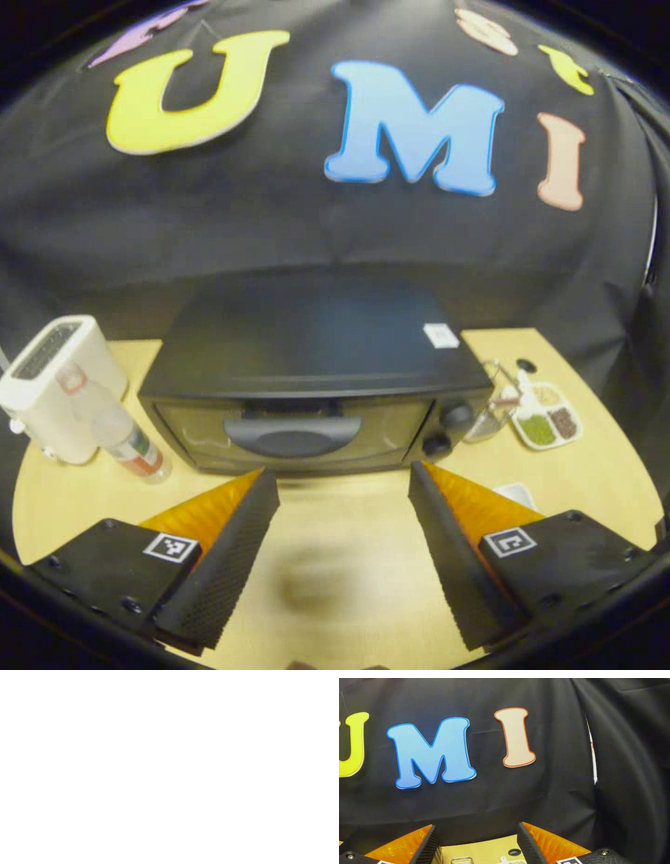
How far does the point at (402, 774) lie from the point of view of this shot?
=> 55.7 cm
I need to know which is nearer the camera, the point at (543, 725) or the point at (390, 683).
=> the point at (390, 683)
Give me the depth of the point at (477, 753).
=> 66.4 cm
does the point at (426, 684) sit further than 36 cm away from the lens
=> yes
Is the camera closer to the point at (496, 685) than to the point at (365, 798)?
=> no
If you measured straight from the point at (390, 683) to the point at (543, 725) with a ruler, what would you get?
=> 76.2 cm
